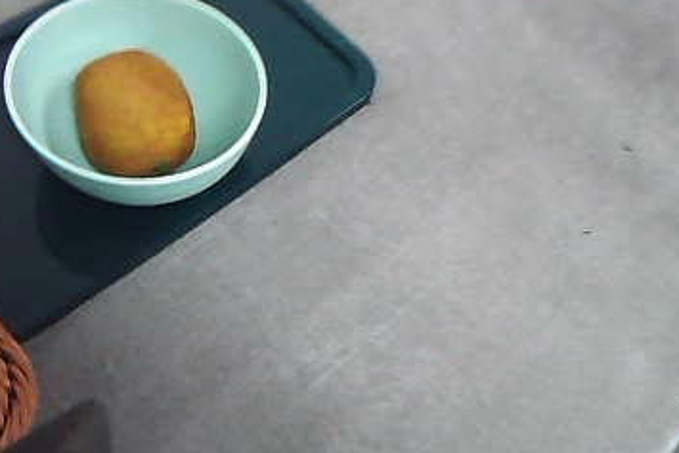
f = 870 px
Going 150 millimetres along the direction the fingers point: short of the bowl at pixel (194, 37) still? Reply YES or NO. YES.
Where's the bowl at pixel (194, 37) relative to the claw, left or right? Left.
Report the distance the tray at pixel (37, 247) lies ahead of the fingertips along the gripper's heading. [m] 0.290 metres.
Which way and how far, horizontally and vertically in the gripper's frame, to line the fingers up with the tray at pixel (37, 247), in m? Left 0.186 metres, down 0.095 metres.
